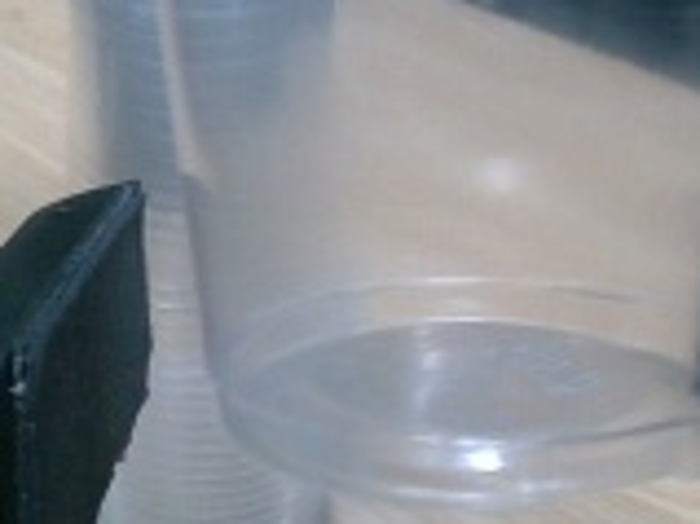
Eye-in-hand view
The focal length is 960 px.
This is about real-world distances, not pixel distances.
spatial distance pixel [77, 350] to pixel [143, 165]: 10.6 centimeters.
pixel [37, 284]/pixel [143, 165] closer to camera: Pixel [37, 284].
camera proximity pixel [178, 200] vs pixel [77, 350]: Pixel [77, 350].
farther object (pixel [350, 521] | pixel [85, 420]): Pixel [350, 521].
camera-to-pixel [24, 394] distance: 7.2 centimeters.
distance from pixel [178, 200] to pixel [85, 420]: 10.4 centimeters.
